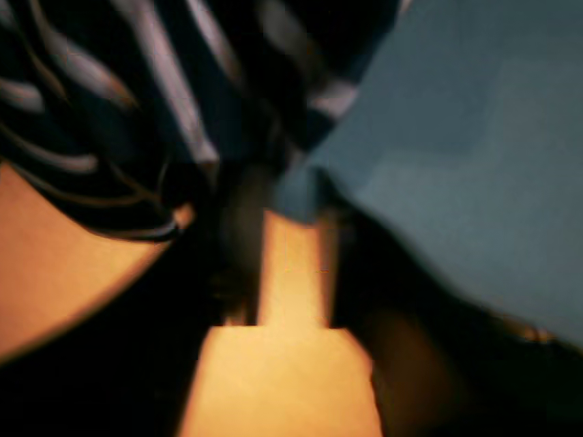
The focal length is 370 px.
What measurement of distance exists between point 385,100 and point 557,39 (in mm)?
53

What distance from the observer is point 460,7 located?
11.1 cm

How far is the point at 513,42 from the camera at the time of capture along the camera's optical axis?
11.5cm

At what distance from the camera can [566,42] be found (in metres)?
0.11

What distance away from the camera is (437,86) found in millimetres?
121

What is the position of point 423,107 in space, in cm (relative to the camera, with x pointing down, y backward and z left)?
(-3.7, -12.4, -4.4)

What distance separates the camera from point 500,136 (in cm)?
12.6

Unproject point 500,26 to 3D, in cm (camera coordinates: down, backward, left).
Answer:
(-5.8, -11.3, -6.3)

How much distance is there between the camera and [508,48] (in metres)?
0.12

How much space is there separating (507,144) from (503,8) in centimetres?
4.2

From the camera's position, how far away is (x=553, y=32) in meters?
0.11

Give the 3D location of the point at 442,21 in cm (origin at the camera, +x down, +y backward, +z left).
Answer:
(-6.0, -11.3, -4.6)

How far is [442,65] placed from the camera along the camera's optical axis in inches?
4.64

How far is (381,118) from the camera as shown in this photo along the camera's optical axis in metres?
0.12
